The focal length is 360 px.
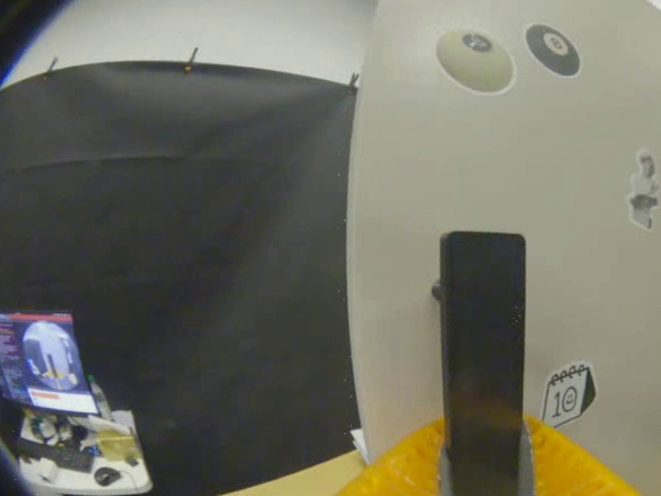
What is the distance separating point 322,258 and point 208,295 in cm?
39.5

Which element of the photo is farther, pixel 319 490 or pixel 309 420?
pixel 309 420

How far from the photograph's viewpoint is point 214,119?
999 millimetres

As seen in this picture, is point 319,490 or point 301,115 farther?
point 301,115

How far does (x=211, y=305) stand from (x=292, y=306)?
0.254 m

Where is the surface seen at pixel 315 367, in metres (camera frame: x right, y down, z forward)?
(-0.068, 0.419, 1.098)

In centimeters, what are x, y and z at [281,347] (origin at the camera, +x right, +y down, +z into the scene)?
(-16.3, 32.6, 105.6)

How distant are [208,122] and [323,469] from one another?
1.141m

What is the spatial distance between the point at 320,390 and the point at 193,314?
18.99 inches

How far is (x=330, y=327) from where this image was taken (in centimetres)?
115.1

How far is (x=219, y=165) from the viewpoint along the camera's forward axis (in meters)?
1.013

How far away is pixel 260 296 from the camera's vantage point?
3.438 feet

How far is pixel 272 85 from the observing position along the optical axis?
1090 millimetres

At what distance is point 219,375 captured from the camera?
956 millimetres

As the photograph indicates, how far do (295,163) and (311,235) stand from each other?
0.267 m

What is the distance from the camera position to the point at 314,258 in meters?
1.152

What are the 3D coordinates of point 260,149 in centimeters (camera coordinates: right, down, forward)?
(-23.9, -33.7, 107.6)

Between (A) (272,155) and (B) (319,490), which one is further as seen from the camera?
(A) (272,155)

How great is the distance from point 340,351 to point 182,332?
0.529 metres

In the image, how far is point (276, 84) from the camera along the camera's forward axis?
109.4 cm

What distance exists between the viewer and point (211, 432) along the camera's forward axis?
906 mm
